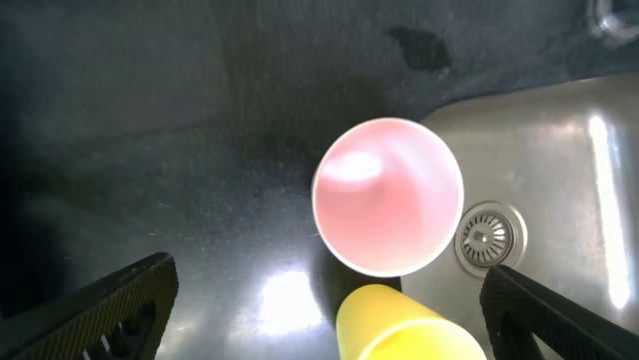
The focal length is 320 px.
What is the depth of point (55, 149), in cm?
21.0
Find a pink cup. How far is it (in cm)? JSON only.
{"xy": [387, 195], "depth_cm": 21.4}
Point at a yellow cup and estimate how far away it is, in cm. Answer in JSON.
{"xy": [405, 325], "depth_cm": 15.7}
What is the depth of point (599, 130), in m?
0.471
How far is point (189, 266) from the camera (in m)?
0.225
